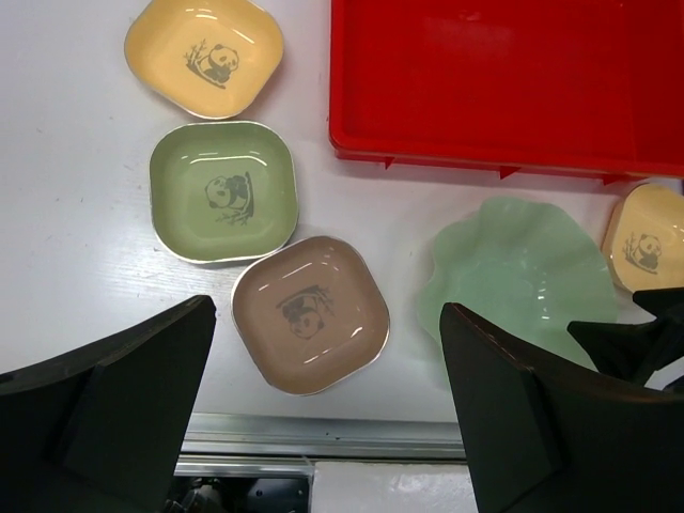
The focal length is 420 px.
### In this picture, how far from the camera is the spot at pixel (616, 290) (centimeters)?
About 51.9 centimeters.

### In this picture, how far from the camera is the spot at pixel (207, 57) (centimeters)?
About 46.5 centimeters.

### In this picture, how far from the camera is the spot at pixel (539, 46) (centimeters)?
About 54.3 centimeters.

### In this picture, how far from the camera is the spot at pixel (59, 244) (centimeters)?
About 41.7 centimeters.

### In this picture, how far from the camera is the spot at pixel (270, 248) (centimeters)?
About 44.3 centimeters.

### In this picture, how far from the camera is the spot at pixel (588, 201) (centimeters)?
About 52.9 centimeters.

